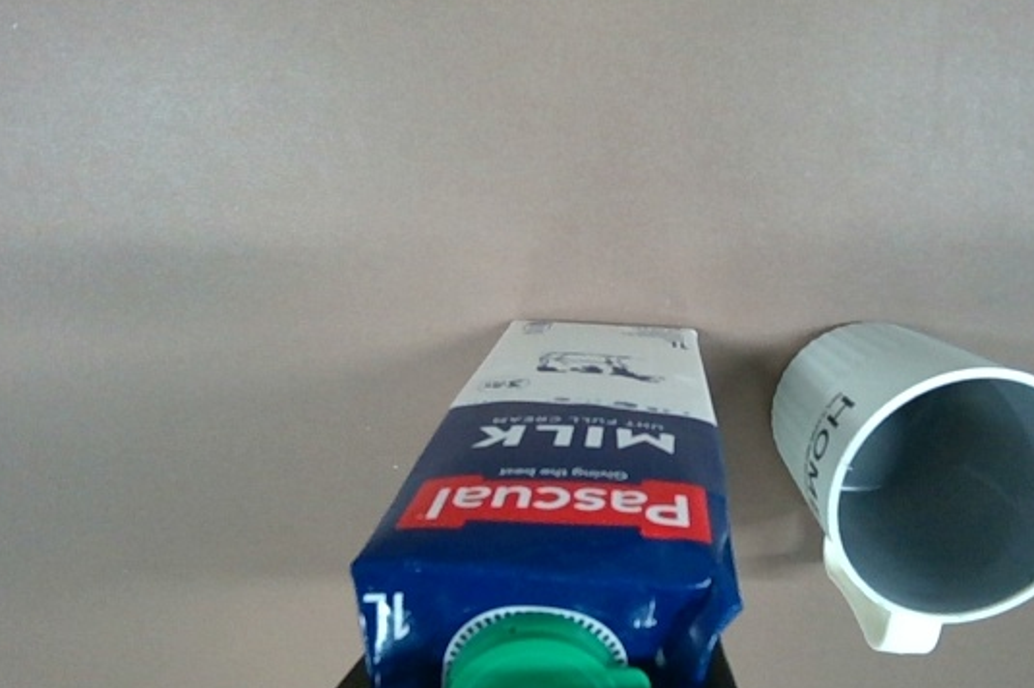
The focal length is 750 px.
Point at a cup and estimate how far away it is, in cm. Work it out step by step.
Location: (946, 468)
Opposite edges: (867, 323), (1016, 605)
Size in the image = √((1016 - 867)² + (605 - 323)²) = 319 px
Real size ≈ 11.2 cm
Depth = focal length × real size / size in the image = 750 × 11.2 / 319 = 26.3 cm
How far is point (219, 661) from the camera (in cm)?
35.4
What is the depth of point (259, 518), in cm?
33.2
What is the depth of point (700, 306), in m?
0.30
